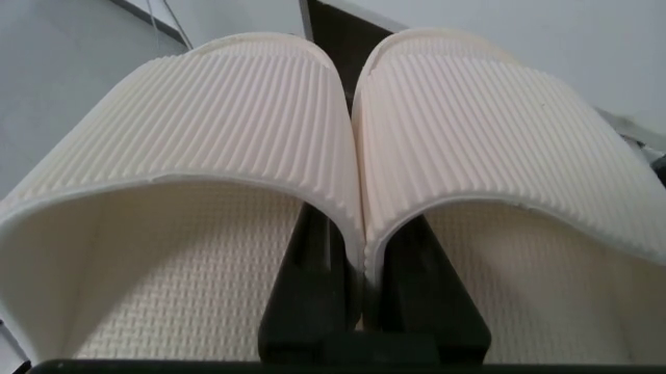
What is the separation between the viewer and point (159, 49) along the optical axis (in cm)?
131.1

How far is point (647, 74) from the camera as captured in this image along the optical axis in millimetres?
391
